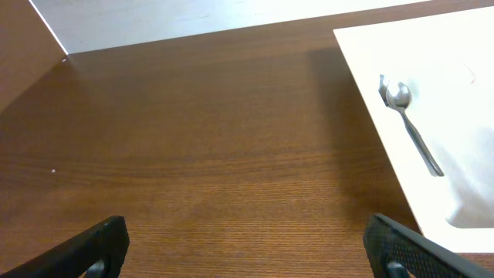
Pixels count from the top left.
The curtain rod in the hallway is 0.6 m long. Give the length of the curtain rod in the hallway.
0.6 m
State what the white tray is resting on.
a brown wooden table
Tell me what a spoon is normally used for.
eating or stirring food
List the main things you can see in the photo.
spoon, white tray, wooden table, gripper fingers
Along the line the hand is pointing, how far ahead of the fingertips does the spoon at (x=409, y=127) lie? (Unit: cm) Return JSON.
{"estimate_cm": 19.2}
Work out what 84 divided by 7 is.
12
